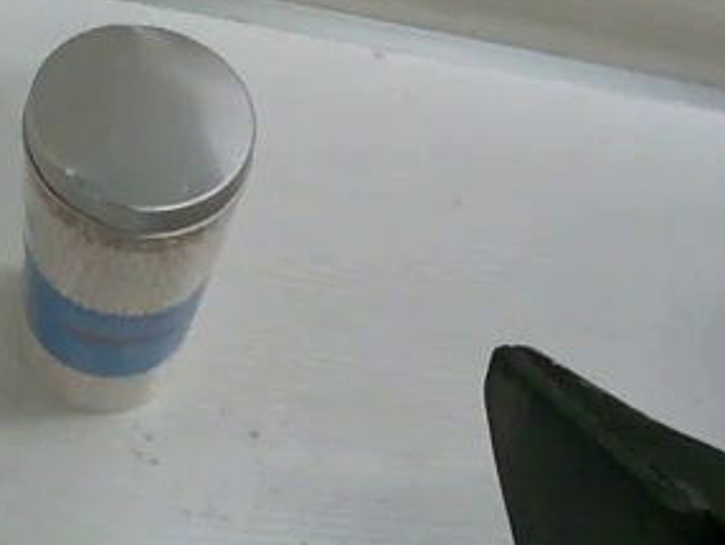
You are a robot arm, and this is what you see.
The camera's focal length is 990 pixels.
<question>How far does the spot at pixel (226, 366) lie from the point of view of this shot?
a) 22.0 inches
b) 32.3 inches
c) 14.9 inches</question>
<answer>c</answer>
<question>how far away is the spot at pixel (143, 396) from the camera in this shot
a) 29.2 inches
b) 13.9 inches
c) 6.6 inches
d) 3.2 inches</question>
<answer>b</answer>
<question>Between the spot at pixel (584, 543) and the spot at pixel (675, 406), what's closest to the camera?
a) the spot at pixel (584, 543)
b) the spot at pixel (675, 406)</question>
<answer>a</answer>
